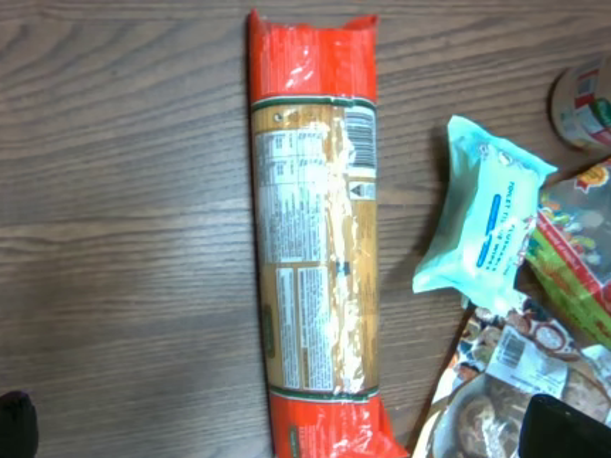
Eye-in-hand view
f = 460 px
A vertical partition drawn in the image halfway between the barcode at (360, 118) and the packet at (471, 263) splits the picture in two. Which part holds the packet at (471, 263): left or right?
=> right
Splitting the image with a vertical line between the barcode and the packet at (471, 263), is the packet at (471, 263) in the right or left part?
=> right
